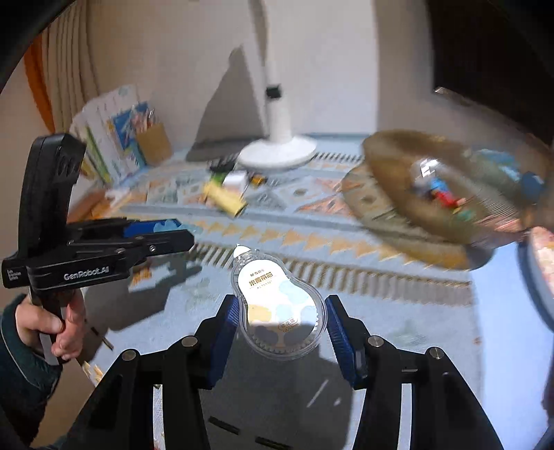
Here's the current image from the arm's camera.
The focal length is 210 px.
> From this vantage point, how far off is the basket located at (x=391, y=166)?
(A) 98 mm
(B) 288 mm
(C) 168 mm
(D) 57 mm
B
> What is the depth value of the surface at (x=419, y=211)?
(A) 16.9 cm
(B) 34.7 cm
A
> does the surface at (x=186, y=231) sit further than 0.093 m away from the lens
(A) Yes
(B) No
A
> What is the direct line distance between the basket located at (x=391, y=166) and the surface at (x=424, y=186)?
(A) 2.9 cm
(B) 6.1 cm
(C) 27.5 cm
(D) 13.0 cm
B
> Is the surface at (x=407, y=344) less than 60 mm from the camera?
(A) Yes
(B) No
B
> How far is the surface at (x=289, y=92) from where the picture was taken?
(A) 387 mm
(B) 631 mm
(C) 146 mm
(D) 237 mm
A
